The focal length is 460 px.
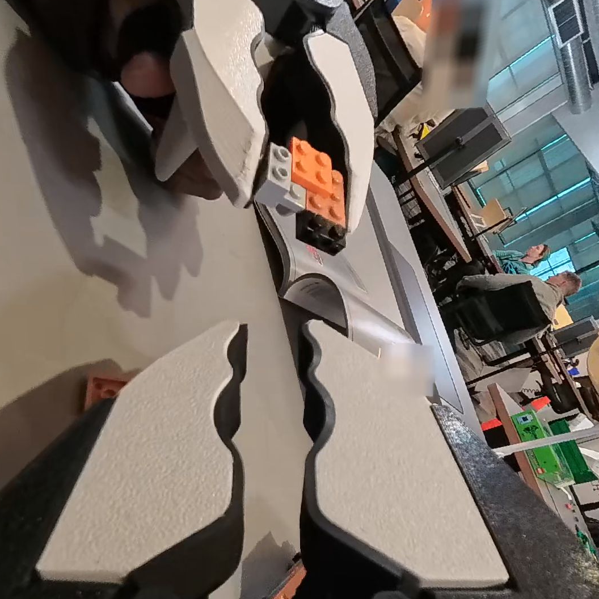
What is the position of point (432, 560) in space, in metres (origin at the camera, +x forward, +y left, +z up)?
(0.063, -0.019, -0.038)

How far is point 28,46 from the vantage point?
0.229m

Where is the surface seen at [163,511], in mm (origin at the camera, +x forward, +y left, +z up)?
(67, 22, -34)

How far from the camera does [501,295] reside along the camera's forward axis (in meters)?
4.011

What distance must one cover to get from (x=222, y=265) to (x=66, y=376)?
0.449 feet

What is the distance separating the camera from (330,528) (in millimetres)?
67

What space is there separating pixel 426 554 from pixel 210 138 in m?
0.128

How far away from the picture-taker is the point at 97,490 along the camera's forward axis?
2.74 inches

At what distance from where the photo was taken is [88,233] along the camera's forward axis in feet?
0.651

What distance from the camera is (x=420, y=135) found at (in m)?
2.698

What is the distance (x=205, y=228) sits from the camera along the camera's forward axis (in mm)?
282

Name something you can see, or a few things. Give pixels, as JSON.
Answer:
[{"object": "brown plate", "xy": [101, 390]}, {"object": "instruction booklet", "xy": [325, 287]}]

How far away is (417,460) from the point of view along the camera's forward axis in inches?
3.18
